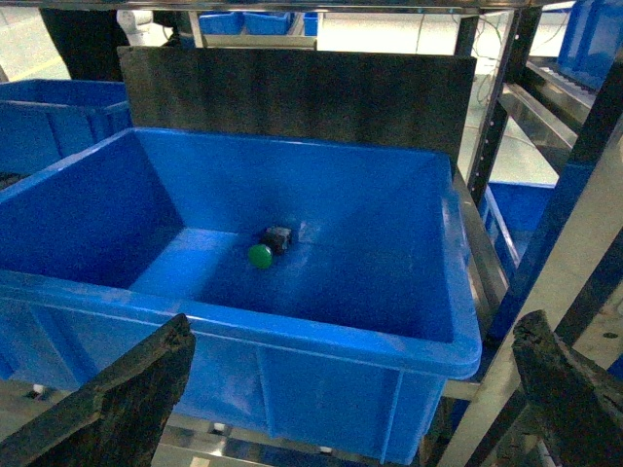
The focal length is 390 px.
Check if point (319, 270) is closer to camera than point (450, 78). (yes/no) no
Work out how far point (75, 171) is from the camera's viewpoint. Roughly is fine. ~482 millimetres
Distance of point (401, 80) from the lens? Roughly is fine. ~479 millimetres
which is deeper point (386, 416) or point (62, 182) point (62, 182)
